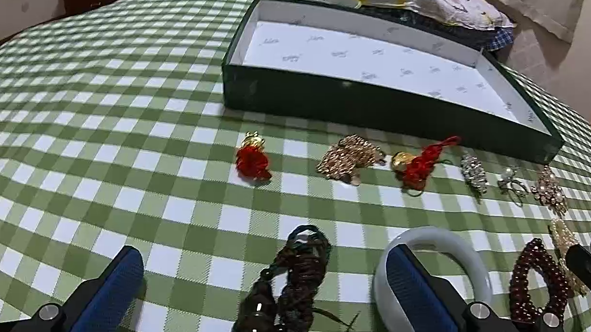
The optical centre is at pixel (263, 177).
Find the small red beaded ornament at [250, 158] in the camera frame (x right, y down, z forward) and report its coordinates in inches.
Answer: (-0.3, -0.2, 6.3)
